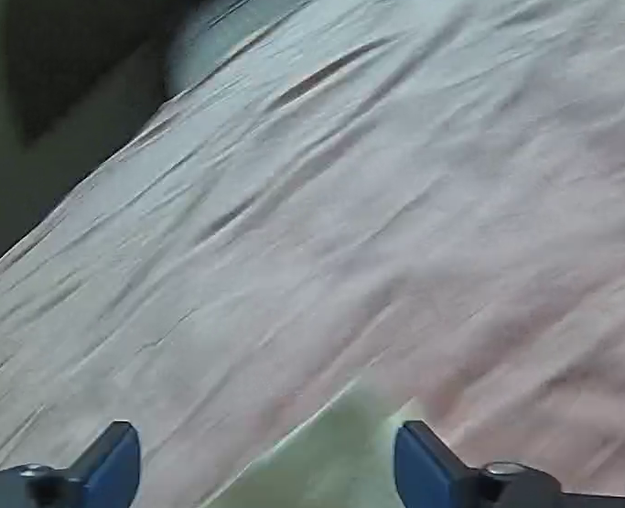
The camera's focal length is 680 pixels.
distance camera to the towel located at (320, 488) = 21.4 cm
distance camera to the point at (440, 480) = 9.9 cm
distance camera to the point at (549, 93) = 27.6 cm
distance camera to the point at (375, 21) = 44.8 cm
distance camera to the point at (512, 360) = 20.4 cm
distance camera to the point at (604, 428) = 17.2 cm
